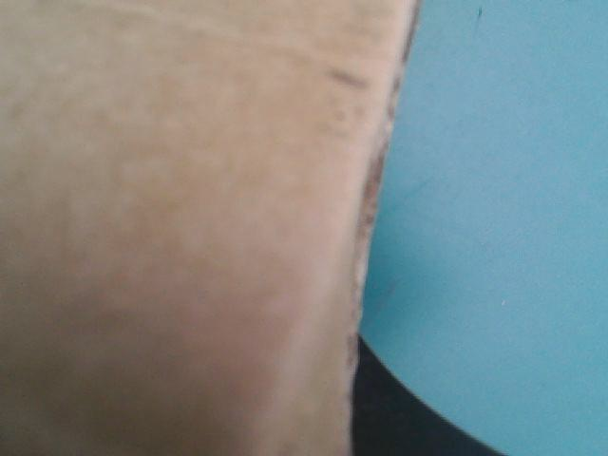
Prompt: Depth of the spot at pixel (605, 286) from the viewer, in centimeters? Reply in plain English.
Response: The distance between the lens and the spot at pixel (605, 286) is 22.4 cm.

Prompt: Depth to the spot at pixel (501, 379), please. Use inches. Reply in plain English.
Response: The estimated depth of the spot at pixel (501, 379) from the camera is 9.0 in.

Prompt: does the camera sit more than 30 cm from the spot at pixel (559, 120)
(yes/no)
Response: No.

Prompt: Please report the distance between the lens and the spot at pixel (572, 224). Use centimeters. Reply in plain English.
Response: Looking through the camera, the spot at pixel (572, 224) is about 22.6 cm away.

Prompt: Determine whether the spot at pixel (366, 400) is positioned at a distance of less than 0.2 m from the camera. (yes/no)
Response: Yes.

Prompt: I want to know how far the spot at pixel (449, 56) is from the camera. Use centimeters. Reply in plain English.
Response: The camera is separated from the spot at pixel (449, 56) by 23.4 cm.

